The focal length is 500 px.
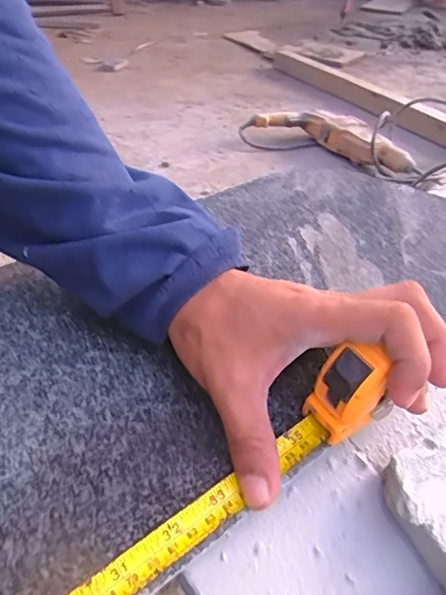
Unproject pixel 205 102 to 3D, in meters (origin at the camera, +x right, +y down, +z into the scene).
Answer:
(-0.051, -0.568, 1.415)

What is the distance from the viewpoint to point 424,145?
128.7 centimetres

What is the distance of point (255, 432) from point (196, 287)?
7.7cm

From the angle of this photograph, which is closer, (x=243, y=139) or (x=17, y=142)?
(x=17, y=142)

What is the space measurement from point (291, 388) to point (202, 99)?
4.339 ft

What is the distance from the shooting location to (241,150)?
1166mm

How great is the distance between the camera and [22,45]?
0.242 meters

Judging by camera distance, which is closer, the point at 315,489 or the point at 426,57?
the point at 315,489

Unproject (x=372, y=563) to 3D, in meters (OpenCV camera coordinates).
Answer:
(0.069, 0.122, 0.247)

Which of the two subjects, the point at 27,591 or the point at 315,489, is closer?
the point at 27,591

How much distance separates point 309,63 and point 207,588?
1703 millimetres

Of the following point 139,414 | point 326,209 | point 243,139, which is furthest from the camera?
point 243,139

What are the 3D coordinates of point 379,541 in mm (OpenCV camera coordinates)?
(74, 115, 255)

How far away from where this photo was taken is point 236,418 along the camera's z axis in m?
0.241

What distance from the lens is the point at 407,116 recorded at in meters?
1.322

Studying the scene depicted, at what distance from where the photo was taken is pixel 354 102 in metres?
1.425

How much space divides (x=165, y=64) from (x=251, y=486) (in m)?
1.711

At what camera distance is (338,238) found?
0.402m

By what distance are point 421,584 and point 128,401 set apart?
6.31 inches

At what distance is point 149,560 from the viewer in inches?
8.56

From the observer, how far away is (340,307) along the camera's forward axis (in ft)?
0.789

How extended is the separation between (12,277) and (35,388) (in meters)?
0.094

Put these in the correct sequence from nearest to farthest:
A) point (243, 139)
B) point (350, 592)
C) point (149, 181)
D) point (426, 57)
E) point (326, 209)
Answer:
1. point (350, 592)
2. point (149, 181)
3. point (326, 209)
4. point (243, 139)
5. point (426, 57)
